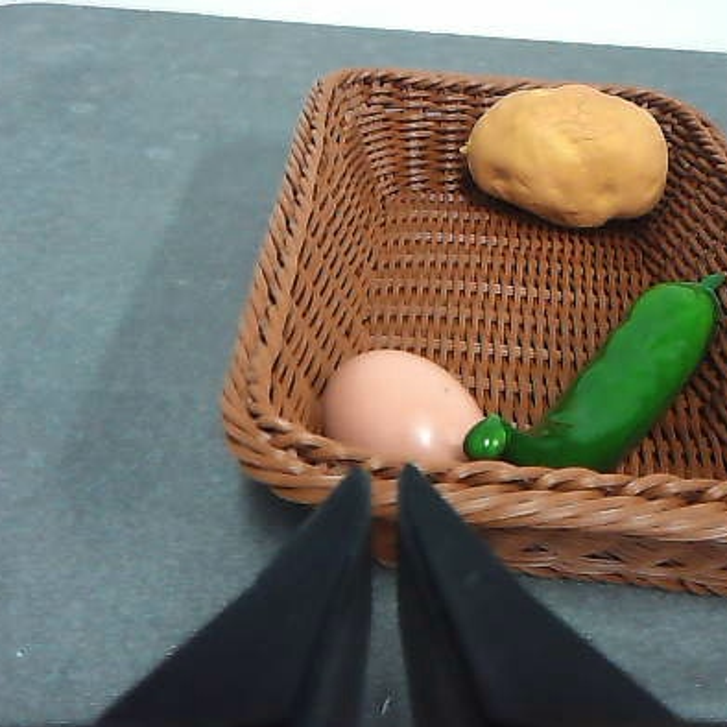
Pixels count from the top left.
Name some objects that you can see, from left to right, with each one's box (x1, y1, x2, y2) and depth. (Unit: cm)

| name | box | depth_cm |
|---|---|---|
| pink egg | [321, 349, 483, 465] | 24.2 |
| green pepper | [463, 273, 725, 471] | 27.9 |

